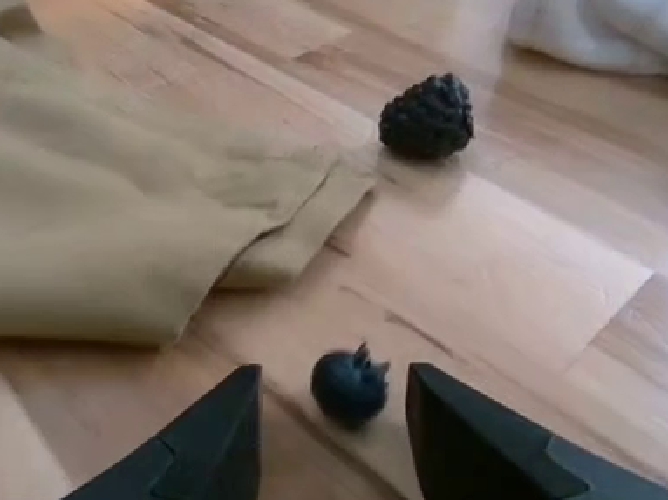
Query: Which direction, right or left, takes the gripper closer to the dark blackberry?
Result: Right.
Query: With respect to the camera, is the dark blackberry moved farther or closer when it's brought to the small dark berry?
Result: Closer.
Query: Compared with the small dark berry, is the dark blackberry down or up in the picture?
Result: Up.
